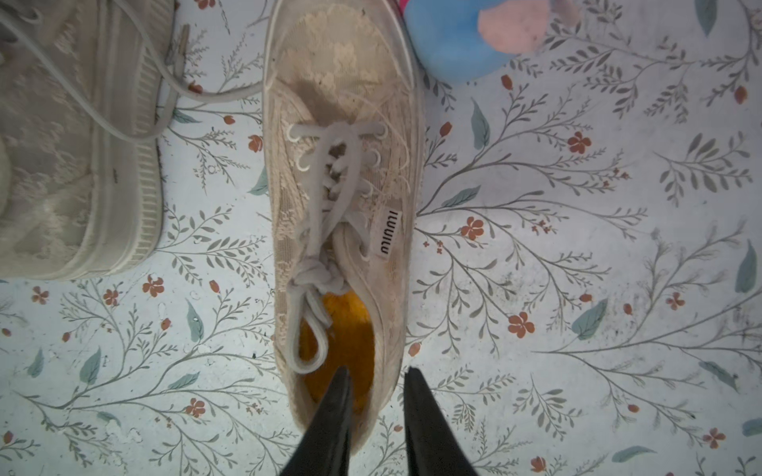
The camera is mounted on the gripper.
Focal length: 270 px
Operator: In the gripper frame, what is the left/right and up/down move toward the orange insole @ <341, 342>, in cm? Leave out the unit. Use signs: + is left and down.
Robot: [1.9, 2.1]
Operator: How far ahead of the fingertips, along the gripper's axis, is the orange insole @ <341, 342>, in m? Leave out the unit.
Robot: 0.037
